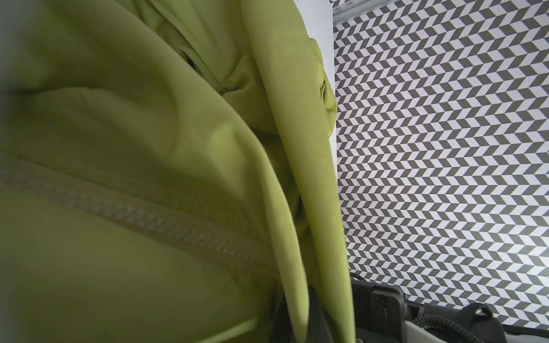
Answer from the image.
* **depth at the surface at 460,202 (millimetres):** 550
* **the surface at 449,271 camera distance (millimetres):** 583
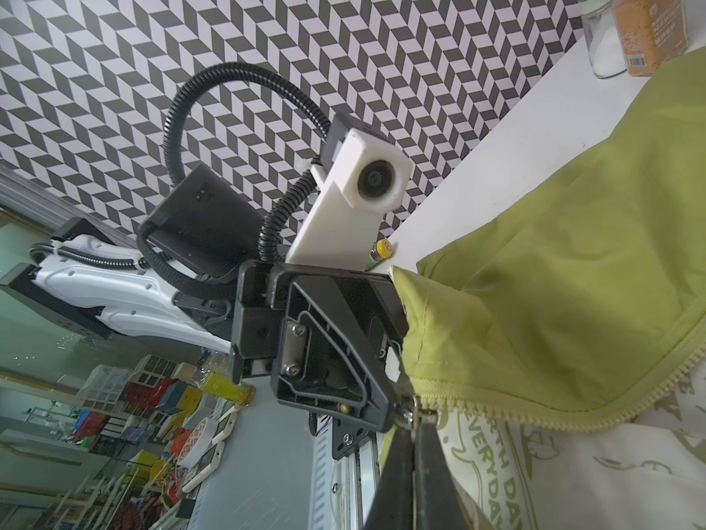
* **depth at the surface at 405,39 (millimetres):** 488
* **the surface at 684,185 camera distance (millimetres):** 179
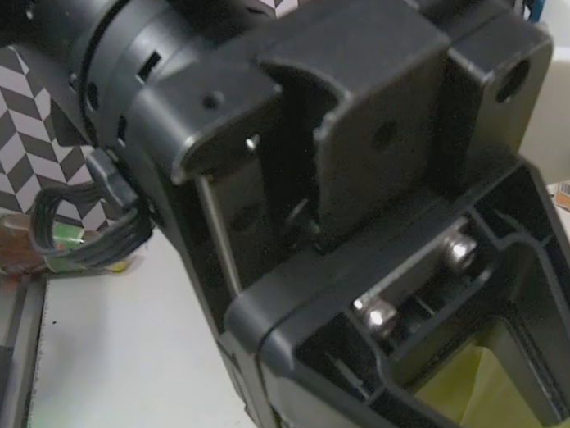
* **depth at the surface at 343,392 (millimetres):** 87
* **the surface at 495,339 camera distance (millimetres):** 112
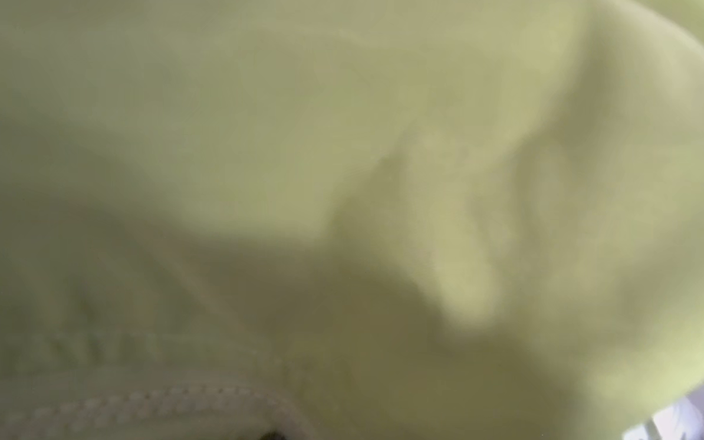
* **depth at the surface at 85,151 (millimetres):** 83
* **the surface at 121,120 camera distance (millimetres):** 82
